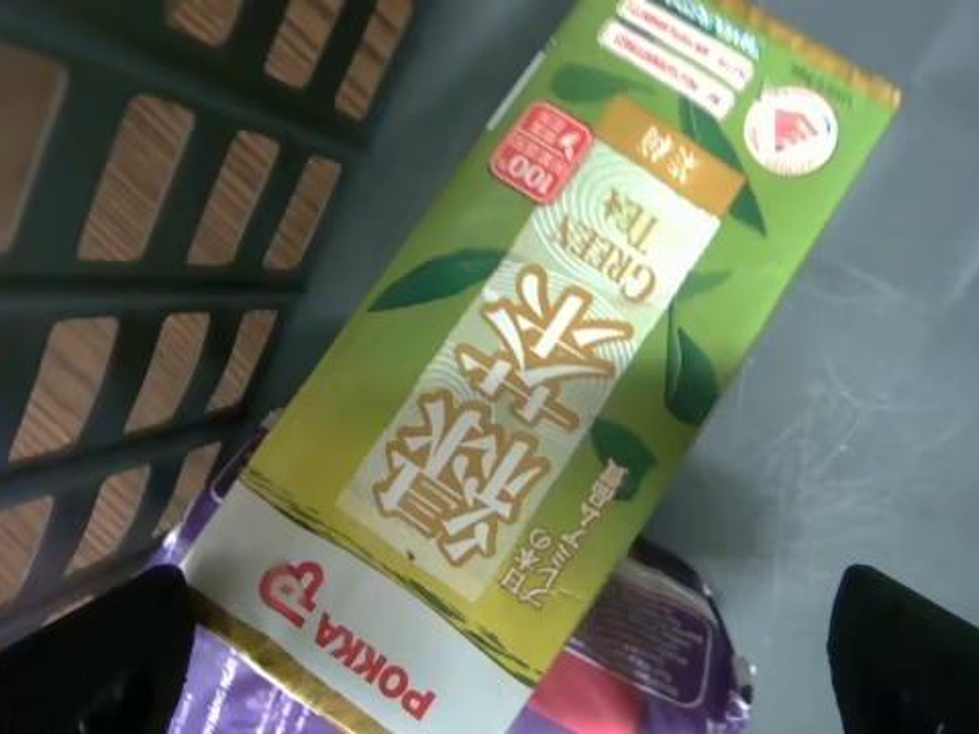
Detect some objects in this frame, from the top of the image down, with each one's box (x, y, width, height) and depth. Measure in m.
1. green tea carton: [184, 0, 713, 734]; 0.098 m
2. purple snack packet: [153, 416, 598, 318]; 0.129 m

